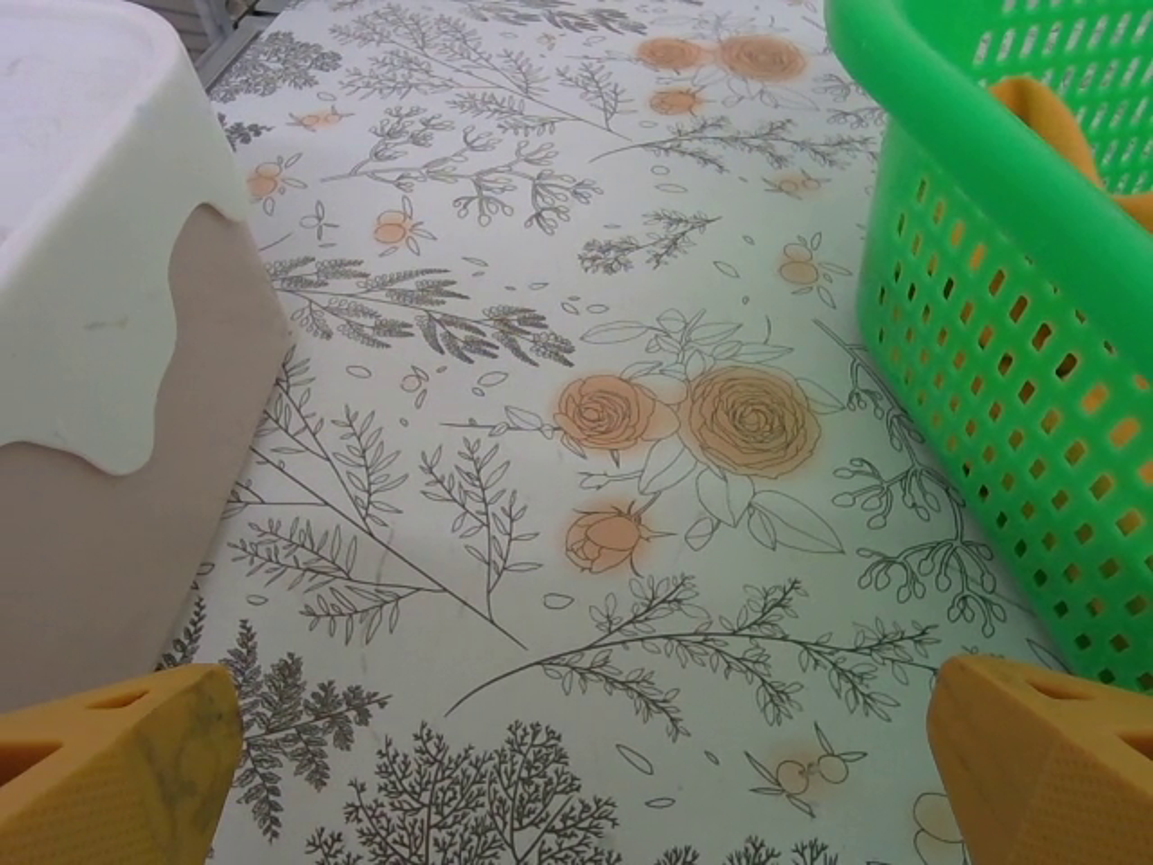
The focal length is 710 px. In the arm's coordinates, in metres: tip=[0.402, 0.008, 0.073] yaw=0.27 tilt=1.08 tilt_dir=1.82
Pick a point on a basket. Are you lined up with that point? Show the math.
Basket: at (1006, 298)
Going straight down, the gripper lands at: (574, 789)
Offset right in the picture: about 0.089 m
Offset up in the picture: about 0.080 m
Picture right, in the arm's axes = (cos(yaw), sin(yaw)) = (cos(0.27), sin(0.27)) = (0.964, 0.267)
Picture up, in the arm's axes = (-sin(yaw), cos(yaw)) = (-0.267, 0.964)
Move = offset right * picture right + offset up * picture up = 0.089 * (0.964, 0.267) + 0.080 * (-0.267, 0.964) = (0.064, 0.101) m
Goal = tip + move = (0.402, 0.008) + (0.064, 0.101) = (0.466, 0.109) m
Distance to move = sqrt(0.064^2 + 0.101^2) = 0.120 m
Lined up (within 0.02 m)? 0.120 >= 0.02, so no
